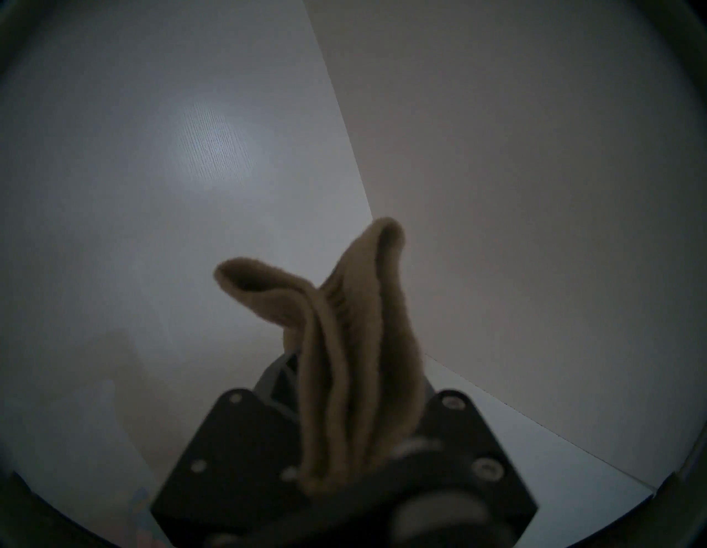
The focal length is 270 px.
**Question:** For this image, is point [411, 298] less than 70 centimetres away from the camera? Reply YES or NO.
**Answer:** YES

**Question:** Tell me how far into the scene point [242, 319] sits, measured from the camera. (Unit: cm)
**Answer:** approximately 46.0 centimetres

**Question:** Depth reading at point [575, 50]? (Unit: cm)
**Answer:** approximately 13.4 centimetres

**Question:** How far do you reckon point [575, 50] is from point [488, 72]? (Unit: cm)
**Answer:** approximately 8.3 centimetres

